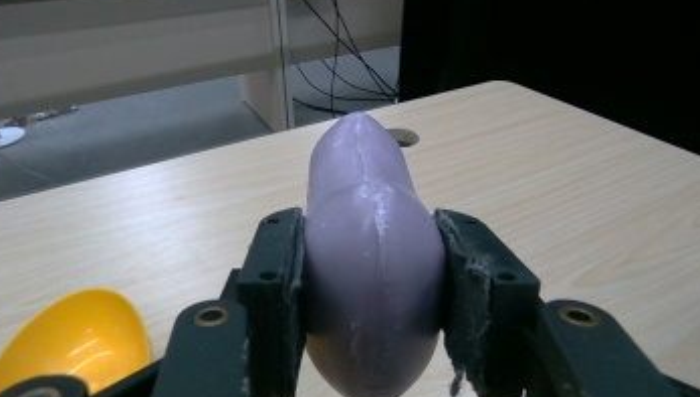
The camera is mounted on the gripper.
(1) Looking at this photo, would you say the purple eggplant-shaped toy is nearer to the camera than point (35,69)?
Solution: Yep
